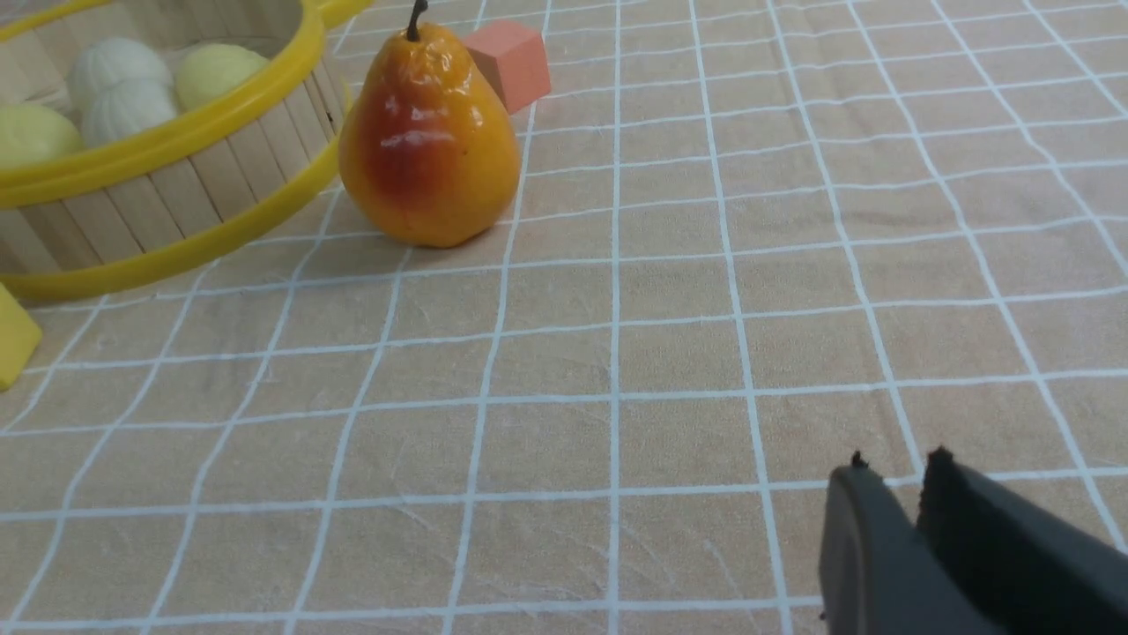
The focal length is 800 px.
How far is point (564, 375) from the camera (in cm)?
29.8
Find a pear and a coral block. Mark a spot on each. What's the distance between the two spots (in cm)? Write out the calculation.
Pear: pixel (430, 141), depth ≈ 32.1 cm
Coral block: pixel (512, 63), depth ≈ 43.3 cm
Offset across the image ≈ 7.2 cm
Depth offset = 43.3 − 32.1 = 11.2 cm
Distance = √(offset across the image² + depth offset²) = √(7.2² + 11.2²) = 13.3 cm
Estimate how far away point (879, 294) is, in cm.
30.6
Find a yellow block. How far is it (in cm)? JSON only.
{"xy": [13, 339], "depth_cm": 33.9}
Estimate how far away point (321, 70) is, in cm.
40.5
